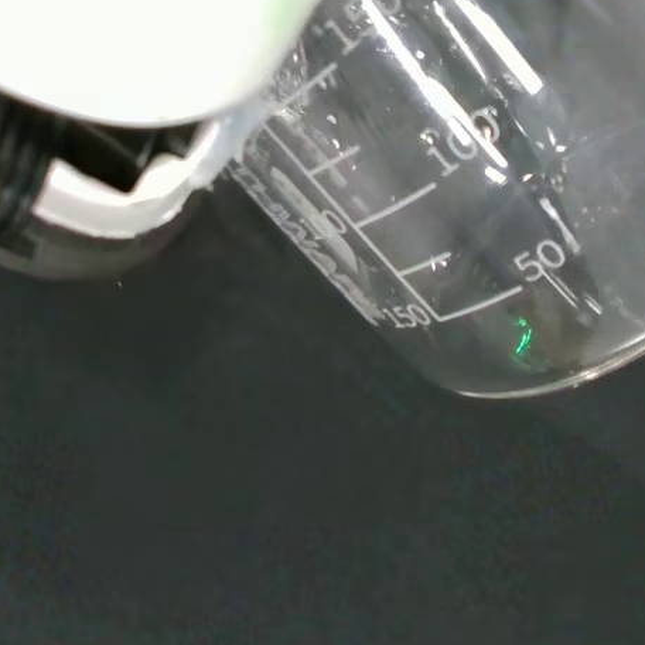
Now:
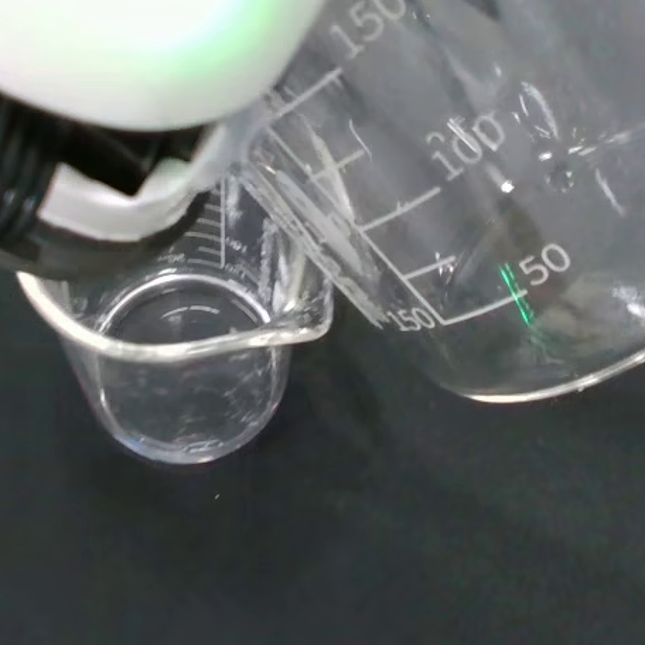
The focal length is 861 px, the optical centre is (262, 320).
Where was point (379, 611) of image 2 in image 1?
[267, 393]
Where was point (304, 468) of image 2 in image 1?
[204, 263]
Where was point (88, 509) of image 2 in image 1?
out of view
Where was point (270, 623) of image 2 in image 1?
[170, 401]
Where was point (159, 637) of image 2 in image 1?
[64, 411]
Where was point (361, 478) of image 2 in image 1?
[256, 275]
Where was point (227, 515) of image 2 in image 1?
[130, 303]
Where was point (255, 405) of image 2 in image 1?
hidden
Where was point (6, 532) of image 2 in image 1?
out of view
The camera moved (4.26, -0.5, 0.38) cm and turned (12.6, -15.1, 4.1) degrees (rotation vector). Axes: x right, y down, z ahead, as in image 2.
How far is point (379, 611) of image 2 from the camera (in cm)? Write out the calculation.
In image 1: (267, 393)
Lens distortion: small
Corrected for the turn = (267, 393) rotated by (-12.6, 15.1, -4.1) degrees = (519, 589)
Shift in x = 519 - 379 = 140 px
Pixels from centre = 519 - 262 = 257 px
Depth = (focal length * move right - pixels from centre * move ahead) / shift = (861 * 4.26 - 257 * 0.38) / 140 = (3667.86 - 97.66) / 140 = 3570.2 / 140 = 25.5 cm
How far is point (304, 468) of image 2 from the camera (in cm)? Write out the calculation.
In image 1: (204, 263)
Lens distortion: small
Corrected for the turn = (204, 263) rotated by (-12.6, 15.1, -4.1) degrees = (437, 451)
Shift in x = 437 - 304 = 133 px
Pixels from centre = 437 - 262 = 175 px
Depth = (focal length * move right - pixels from centre * move ahead) / shift = (861 * 4.26 - 175 * 0.38) / 133 = (3667.86 - 66.5) / 133 = 3601.36 / 133 = 27.1 cm
